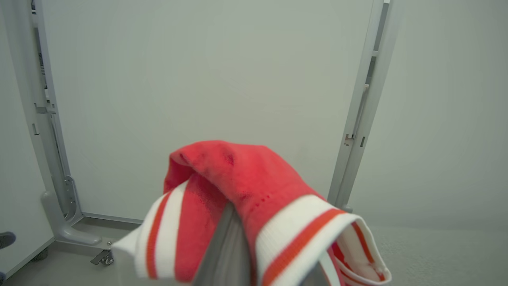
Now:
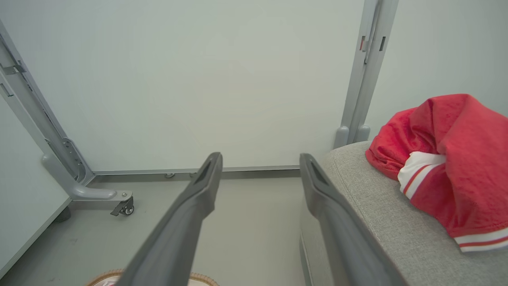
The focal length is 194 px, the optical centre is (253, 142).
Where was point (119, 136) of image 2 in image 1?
[120, 183]
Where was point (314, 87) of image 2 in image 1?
[305, 167]
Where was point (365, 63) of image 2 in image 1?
[348, 154]
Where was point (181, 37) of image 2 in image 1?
[200, 113]
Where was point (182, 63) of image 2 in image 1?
[196, 132]
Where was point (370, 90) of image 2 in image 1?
[352, 176]
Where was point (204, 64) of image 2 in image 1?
[214, 136]
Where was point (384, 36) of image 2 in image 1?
[364, 136]
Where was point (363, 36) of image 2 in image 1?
[347, 134]
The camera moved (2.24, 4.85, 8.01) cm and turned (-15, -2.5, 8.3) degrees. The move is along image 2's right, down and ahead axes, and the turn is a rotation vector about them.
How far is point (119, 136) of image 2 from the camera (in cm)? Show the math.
In image 1: (120, 183)
Lens distortion: small
Corrected for the turn = (120, 183) rotated by (15, 2.5, -8.3) degrees = (139, 148)
Disparity in x = 139 - 119 = 20 px
Pixels from centre = 139 - 253 = -114 px
Depth = (focal length * move right - pixels from centre * move ahead) / disparity = (194 * 2.24 - (-114) * 8.01) / 20 = (434.56 - (-913.14)) / 20 = 1347.7 / 20 = 67.4 cm
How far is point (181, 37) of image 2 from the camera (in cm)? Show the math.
In image 1: (200, 113)
Lens distortion: small
Corrected for the turn = (200, 113) rotated by (15, 2.5, -8.3) degrees = (198, 67)
Disparity in y = 67 - 37 = 30 px
Pixels from centre = 67 - 142 = -75 px
Depth = (focal length * move down - pixels from centre * move ahead) / disparity = (194 * 4.85 - (-75) * 8.01) / 30 = (940.9 - (-600.75)) / 30 = 1541.65 / 30 = 51.4 cm
